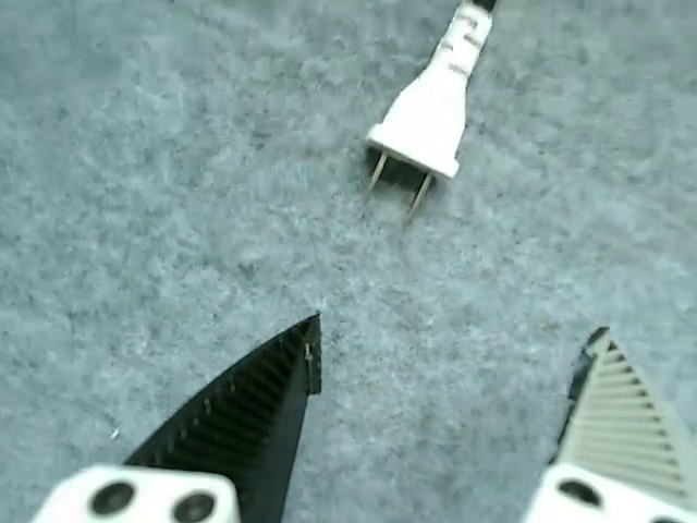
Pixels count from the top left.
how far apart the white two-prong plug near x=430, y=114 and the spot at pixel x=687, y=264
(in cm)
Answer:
8.7 cm
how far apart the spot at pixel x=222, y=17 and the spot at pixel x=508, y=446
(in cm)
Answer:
14.5 cm
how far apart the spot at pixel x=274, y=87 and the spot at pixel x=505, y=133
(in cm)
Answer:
6.3 cm
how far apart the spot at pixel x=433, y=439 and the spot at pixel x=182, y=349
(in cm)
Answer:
8.0 cm
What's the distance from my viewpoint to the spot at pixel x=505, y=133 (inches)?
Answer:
5.2 in
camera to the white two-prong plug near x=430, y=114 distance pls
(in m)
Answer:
0.121 m
